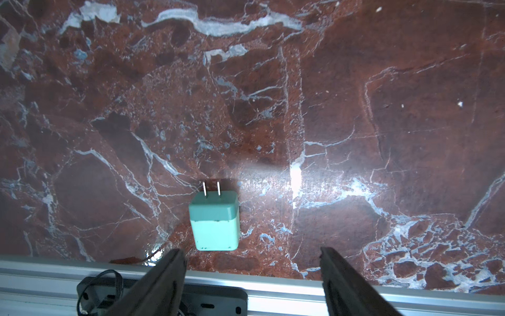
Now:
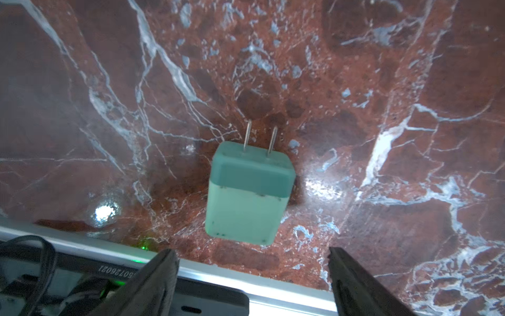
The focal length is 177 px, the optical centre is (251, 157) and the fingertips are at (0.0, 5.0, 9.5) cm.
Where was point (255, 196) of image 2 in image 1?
[215, 222]
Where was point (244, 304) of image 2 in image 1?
[243, 297]
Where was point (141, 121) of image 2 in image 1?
[153, 191]
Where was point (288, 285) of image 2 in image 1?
[271, 278]
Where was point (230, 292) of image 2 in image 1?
[231, 290]
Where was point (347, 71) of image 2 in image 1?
[254, 136]
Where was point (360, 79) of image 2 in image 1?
[264, 138]
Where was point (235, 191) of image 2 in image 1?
[203, 221]
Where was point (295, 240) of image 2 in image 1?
[264, 244]
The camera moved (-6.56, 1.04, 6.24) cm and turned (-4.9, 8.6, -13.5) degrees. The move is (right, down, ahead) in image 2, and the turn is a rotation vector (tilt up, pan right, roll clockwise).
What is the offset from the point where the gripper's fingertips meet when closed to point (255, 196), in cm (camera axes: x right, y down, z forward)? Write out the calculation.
Same point in image 1: (215, 222)
Lens distortion: small
Without the rotation = (215, 222) rotated by (4.9, -8.6, 13.5) degrees = (175, 195)
Parallax in x = 175 - 255 = -80 px
Pixels from centre = 175 - 251 = -76 px
Depth = (focal length × move right - pixels from centre × move ahead) / parallax = (177 × (-6.56) - (-76) × 6.24) / (-80) = (-1161.12 - (-474.24)) / (-80) = -686.88 / (-80) = 8.6 cm
Right of the camera = (x - centre x) × depth / focal length = (255 - 251) × 8.6 / 177 = 0.2 cm
Down from the camera = (y - centre y) × depth / focal length = (196 - 157) × 8.6 / 177 = 1.9 cm
From the fingertips = (right, down, depth) - fingertips = (0.2, 1.9, 8.6) - (0.0, 5.0, 9.5) = (0.2, -3.1, -0.9) cm
If I closed now, would that point be between the fingertips? no
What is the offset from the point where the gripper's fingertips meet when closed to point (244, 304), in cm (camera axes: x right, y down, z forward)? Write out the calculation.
Same point in image 1: (243, 297)
Lens distortion: small
Without the rotation = (243, 297) rotated by (4.9, -8.6, 13.5) degrees = (187, 269)
Parallax in x = 187 - 244 = -57 px
Pixels from centre = 187 - 251 = -64 px
Depth = (focal length × move right - pixels from centre × move ahead) / parallax = (177 × (-6.56) - (-64) × 6.24) / (-57) = (-1161.12 - (-399.36)) / (-57) = -761.76 / (-57) = 13.4 cm
Right of the camera ≈ -0.6 cm
Down from the camera ≈ 10.4 cm
From the fingertips = (right, down, depth) - fingertips = (-0.6, 10.4, 13.4) - (0.0, 5.0, 9.5) = (-0.6, 5.4, 3.9) cm
If I closed now, would that point be between the fingertips? no
